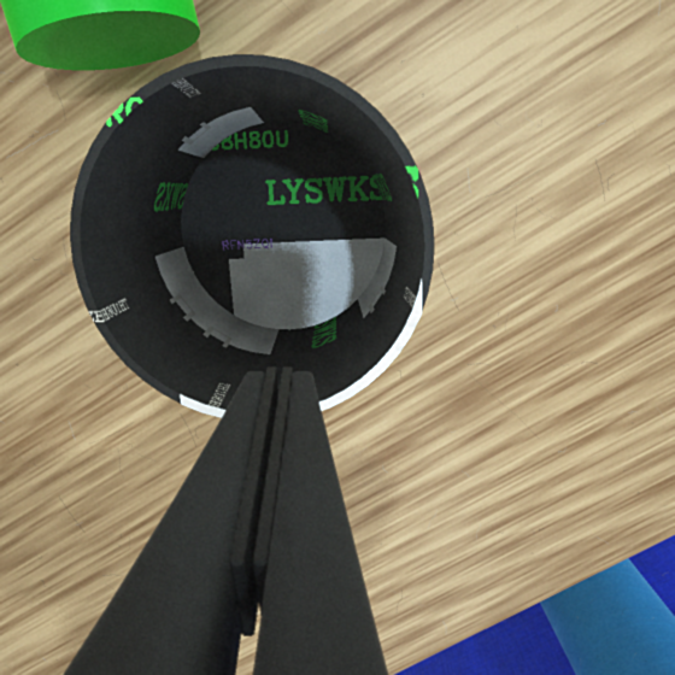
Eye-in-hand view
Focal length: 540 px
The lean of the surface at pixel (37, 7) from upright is 71°.
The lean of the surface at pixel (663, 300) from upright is 90°.
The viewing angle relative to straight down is 15°.
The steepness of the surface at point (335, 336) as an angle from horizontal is 88°.
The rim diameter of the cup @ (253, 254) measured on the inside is 7.6 cm.
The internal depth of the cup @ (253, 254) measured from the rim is 7.3 cm.
